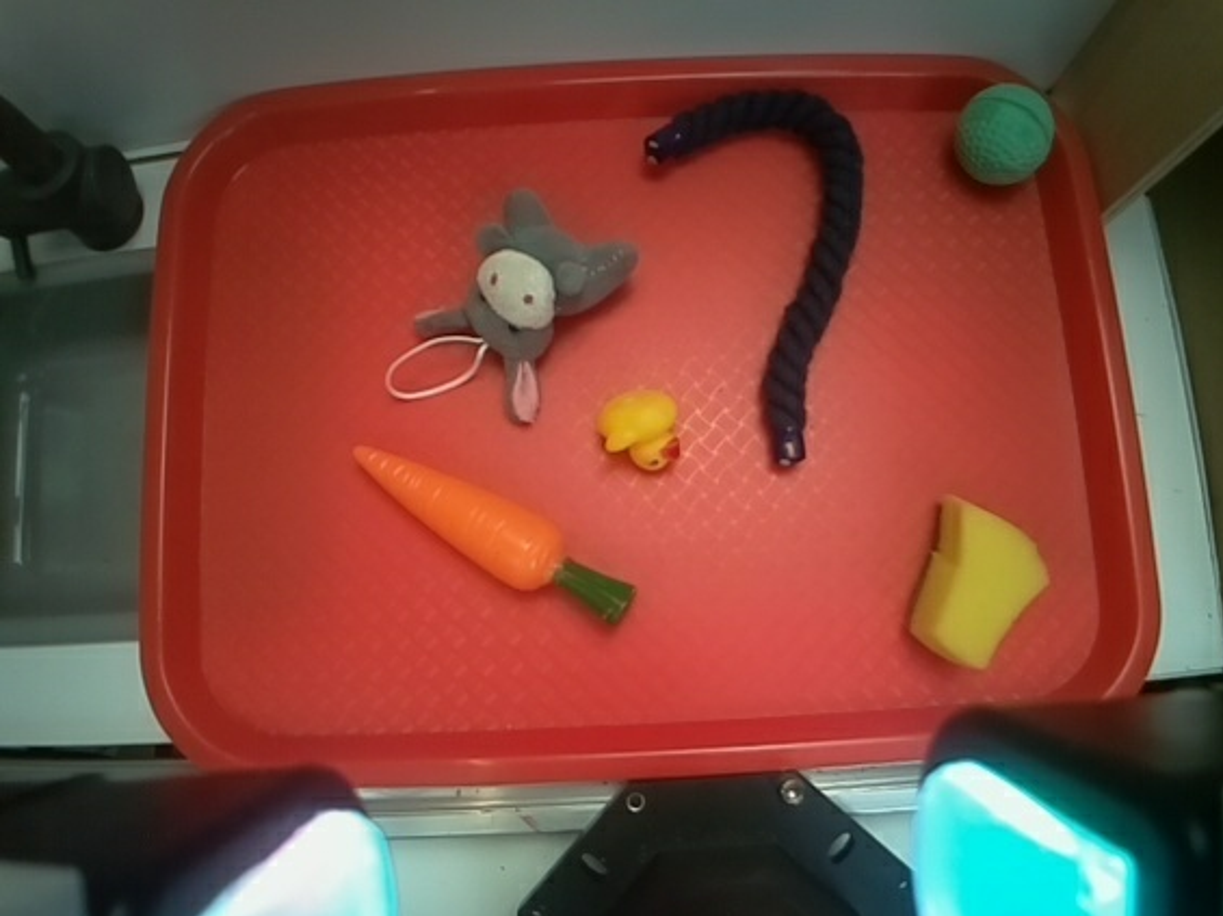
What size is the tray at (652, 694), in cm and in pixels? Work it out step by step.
Real span ≈ 39.1 cm
Edge pixels: (149, 444), (1128, 392)
Span in the image = √((1128 − 149)² + (444 − 392)²) = 980 px
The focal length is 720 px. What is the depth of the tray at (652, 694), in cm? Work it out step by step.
Depth = focal length × real span ÷ span in the image = 720 × 39.1 ÷ 980 = 28.7 cm
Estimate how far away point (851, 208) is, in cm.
28.2
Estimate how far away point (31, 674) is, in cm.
28.3
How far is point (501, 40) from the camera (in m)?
0.281
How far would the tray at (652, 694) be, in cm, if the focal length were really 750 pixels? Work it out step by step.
Depth = focal length × real span ÷ span in the image = 750 × 39.1 ÷ 980 = 29.9 cm
